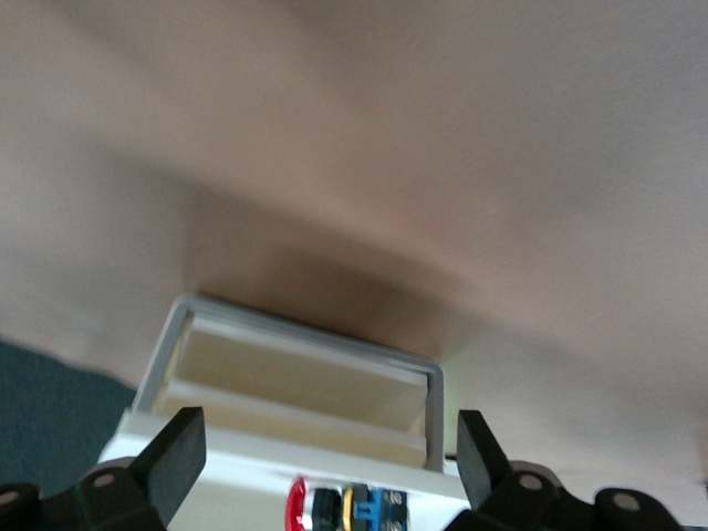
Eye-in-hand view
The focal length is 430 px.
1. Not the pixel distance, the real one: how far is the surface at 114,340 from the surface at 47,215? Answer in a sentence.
My estimate is 27.0 cm.
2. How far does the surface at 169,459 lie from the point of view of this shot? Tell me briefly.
Around 12.2 cm.
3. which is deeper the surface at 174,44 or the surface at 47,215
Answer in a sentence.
The surface at 47,215 is more distant.
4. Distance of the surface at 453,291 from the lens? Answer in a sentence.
It's roughly 34.5 cm from the lens.
